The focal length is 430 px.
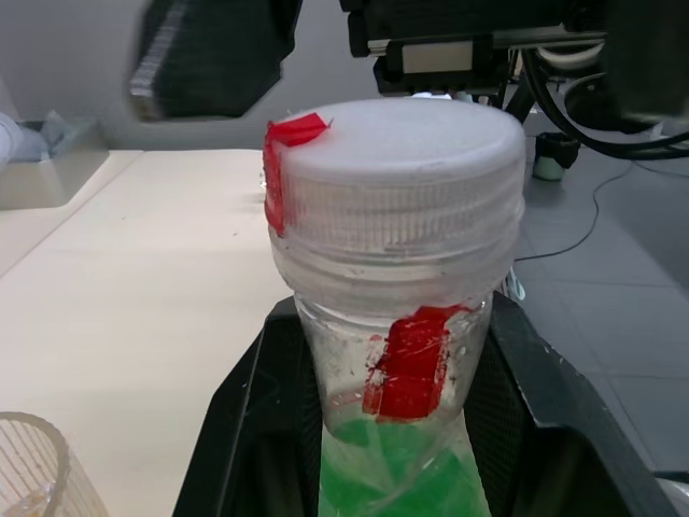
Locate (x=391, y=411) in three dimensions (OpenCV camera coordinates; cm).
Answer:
(0.7, 2.4, 6.5)

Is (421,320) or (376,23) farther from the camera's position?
(376,23)

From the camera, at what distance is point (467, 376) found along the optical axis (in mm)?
67

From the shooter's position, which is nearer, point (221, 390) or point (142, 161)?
point (221, 390)

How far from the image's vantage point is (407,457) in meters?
0.073

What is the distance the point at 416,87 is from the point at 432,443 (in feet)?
0.306

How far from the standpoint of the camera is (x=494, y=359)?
6.3 cm

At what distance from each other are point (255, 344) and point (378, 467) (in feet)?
0.107

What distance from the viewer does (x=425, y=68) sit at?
0.113 meters

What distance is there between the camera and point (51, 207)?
1.543ft

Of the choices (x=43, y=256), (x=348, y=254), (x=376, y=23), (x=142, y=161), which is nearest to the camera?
(x=348, y=254)

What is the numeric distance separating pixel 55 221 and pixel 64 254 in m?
0.078

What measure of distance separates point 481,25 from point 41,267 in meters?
0.414

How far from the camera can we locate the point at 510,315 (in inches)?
2.71

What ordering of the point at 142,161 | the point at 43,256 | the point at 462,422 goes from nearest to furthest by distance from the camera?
the point at 462,422 → the point at 43,256 → the point at 142,161

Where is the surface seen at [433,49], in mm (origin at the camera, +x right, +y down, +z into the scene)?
(23, -53, 107)

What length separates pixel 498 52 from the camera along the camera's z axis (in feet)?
0.353

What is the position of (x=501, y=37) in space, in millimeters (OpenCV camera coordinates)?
(38, -53, 101)

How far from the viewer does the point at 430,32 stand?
0.341 feet

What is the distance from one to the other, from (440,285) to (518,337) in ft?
0.062

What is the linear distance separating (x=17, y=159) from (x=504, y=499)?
22.03 inches

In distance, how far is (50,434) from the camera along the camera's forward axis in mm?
136

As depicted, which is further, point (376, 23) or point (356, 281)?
point (376, 23)
